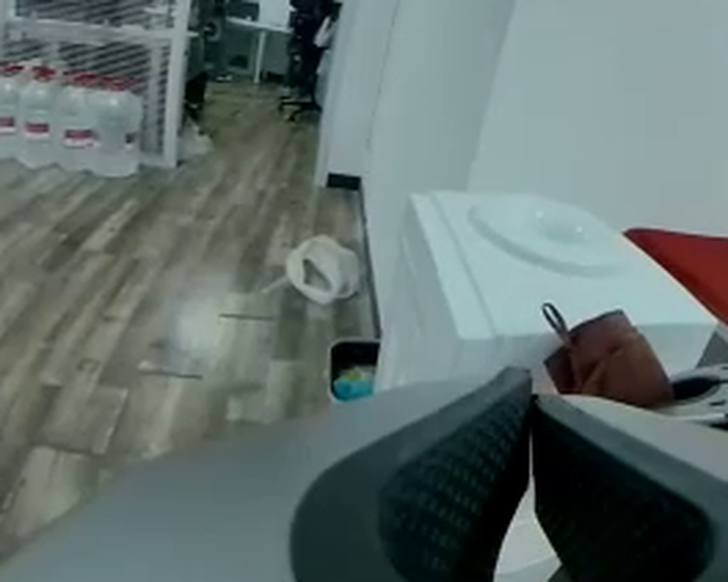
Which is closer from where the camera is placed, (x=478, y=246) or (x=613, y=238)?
(x=478, y=246)

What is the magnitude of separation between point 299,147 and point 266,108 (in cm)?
120.9

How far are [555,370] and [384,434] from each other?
0.831 feet

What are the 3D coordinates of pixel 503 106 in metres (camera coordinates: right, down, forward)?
(0.214, -0.301, 0.612)

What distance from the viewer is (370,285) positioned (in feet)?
6.002

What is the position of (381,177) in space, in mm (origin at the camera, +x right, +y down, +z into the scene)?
(59, -458, 1711)

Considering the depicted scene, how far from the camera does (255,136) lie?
334.8 cm

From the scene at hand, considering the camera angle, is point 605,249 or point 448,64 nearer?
point 605,249

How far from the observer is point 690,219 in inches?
30.08

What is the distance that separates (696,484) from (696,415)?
197 mm

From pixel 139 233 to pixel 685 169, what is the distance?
2104 millimetres

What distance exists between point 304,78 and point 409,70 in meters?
2.922

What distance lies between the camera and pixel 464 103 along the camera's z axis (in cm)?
72.5

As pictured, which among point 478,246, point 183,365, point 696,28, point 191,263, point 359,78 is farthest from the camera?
point 359,78

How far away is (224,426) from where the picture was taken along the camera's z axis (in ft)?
3.995

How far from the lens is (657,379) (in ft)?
0.797

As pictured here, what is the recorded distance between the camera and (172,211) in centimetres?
215.3

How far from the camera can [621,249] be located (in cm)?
42.4

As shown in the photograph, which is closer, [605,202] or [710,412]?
[710,412]

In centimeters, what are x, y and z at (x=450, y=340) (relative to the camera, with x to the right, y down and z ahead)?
(6.5, 4.0, 32.9)

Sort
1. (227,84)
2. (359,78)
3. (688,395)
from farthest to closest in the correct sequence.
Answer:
(227,84) → (359,78) → (688,395)

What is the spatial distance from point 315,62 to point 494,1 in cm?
357.8

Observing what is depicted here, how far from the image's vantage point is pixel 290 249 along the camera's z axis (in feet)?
6.587
